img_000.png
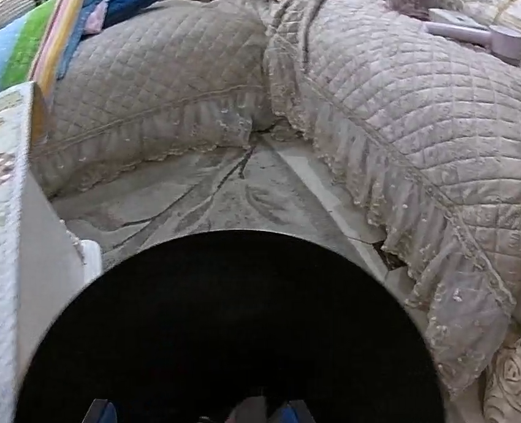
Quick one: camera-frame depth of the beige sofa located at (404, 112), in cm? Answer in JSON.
{"estimate_cm": 59.5}
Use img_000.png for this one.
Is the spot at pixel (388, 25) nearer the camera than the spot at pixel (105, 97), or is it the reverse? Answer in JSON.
{"estimate": "spot at pixel (388, 25)"}
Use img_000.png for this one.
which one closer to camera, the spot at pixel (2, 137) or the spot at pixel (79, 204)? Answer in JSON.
{"estimate": "spot at pixel (2, 137)"}
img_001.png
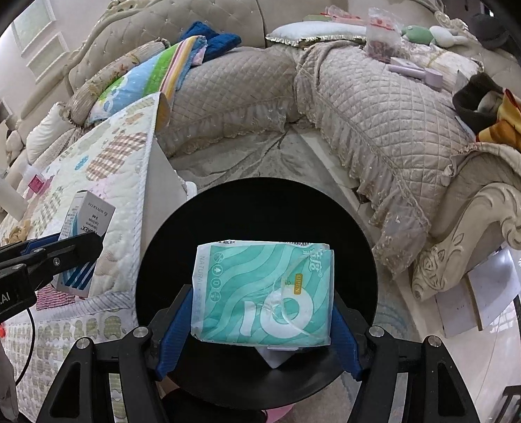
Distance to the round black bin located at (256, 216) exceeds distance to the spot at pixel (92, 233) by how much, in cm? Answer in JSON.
{"estimate_cm": 11.4}
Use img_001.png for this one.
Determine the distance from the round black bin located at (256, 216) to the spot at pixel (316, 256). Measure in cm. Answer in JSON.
{"estimate_cm": 12.4}
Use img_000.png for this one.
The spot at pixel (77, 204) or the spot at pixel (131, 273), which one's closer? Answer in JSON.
{"estimate": "spot at pixel (131, 273)"}
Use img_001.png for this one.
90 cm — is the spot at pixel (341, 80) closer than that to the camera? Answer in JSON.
{"estimate": true}
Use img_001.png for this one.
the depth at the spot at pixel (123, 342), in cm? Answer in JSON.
{"estimate_cm": 5.8}
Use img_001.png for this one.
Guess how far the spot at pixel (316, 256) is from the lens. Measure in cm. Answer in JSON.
{"estimate_cm": 10.3}
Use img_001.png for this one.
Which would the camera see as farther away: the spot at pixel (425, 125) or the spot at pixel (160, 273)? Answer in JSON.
{"estimate": "spot at pixel (425, 125)"}
